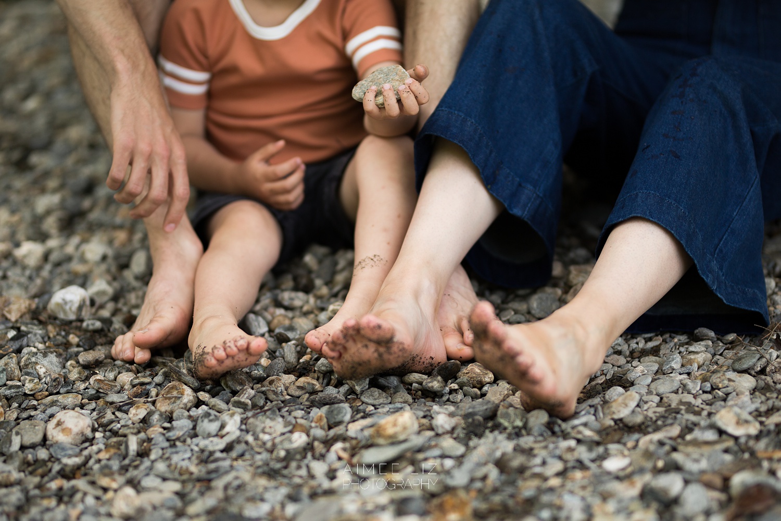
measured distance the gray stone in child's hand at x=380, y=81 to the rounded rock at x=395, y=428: 53 cm
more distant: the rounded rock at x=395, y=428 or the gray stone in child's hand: the gray stone in child's hand
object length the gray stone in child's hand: 9 cm
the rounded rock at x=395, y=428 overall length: 6 cm
